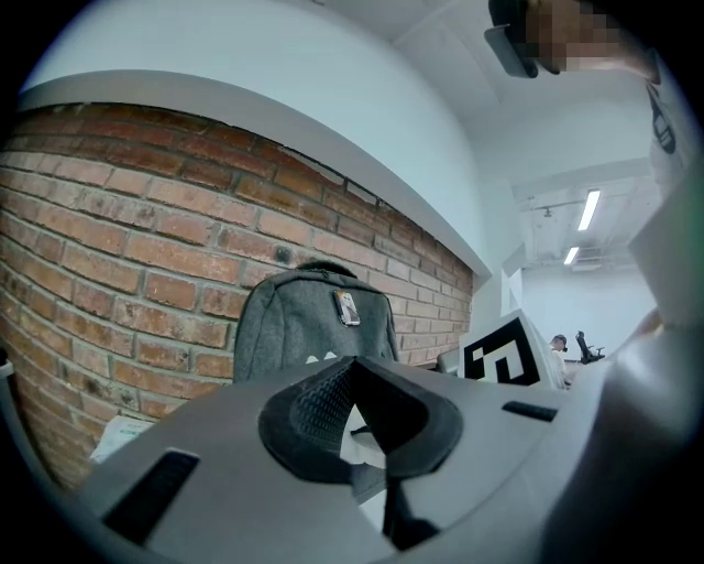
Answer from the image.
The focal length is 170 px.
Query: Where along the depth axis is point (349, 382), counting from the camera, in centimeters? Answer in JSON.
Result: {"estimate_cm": 9.4}
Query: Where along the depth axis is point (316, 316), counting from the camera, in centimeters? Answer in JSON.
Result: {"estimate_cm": 24.3}
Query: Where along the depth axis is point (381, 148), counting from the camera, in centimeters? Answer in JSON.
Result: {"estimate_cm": 31.5}
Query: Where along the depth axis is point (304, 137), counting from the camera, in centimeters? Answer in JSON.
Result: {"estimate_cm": 26.3}
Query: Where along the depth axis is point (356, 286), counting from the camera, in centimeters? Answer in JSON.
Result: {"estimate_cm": 34.3}
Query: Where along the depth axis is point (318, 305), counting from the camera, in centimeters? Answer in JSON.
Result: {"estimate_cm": 25.8}
